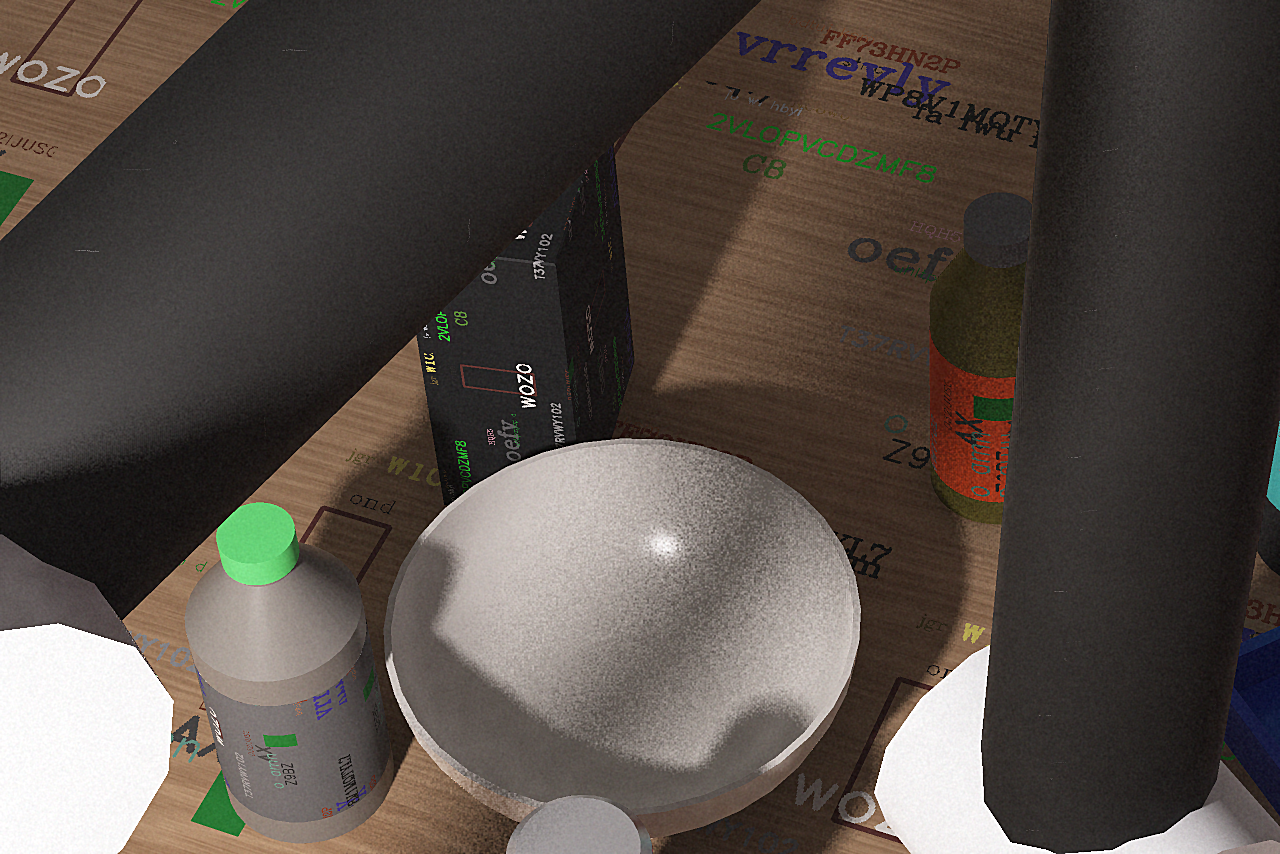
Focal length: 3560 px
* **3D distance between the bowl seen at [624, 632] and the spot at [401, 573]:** 0.3 ft
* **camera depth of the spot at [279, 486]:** 5.2 ft
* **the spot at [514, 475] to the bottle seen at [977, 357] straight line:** 0.7 ft
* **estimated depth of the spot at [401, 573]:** 4.8 ft
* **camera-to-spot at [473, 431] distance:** 5.0 ft
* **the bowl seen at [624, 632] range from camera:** 4.9 ft
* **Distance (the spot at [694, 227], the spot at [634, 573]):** 0.7 ft
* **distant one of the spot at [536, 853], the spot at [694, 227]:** the spot at [694, 227]
